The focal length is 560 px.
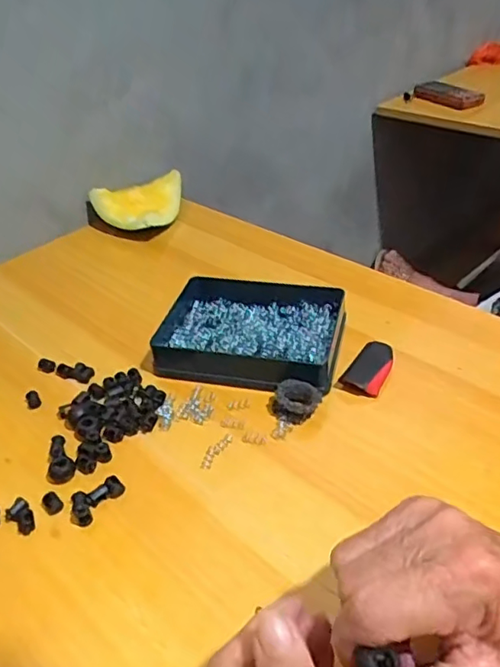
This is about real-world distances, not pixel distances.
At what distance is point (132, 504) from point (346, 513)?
0.14 metres

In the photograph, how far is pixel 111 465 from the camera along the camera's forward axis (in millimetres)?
393

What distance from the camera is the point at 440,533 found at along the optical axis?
0.756ft

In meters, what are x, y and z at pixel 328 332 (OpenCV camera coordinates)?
(0.066, -0.001, 0.474)

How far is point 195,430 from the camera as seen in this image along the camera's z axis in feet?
1.37

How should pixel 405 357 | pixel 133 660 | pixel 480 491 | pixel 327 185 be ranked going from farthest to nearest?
pixel 327 185, pixel 405 357, pixel 480 491, pixel 133 660

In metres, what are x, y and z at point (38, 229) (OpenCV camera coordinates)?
(-0.252, -0.124, 0.674)

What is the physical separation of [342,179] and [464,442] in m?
0.84

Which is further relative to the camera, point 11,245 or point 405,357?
point 11,245

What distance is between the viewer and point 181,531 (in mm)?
352

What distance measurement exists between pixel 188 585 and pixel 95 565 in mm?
59

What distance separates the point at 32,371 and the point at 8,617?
0.708 ft

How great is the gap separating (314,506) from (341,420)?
82 millimetres

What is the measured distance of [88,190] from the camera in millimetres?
684

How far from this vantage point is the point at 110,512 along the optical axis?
1.198 feet

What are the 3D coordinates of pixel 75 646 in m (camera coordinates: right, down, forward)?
(-0.093, 0.166, 0.300)

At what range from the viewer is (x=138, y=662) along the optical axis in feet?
0.95

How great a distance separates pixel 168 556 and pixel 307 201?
90.6 centimetres

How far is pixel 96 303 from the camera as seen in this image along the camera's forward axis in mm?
568

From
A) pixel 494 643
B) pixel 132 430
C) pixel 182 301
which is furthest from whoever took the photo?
pixel 182 301

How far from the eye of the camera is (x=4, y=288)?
599 millimetres

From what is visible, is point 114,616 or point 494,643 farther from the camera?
point 114,616
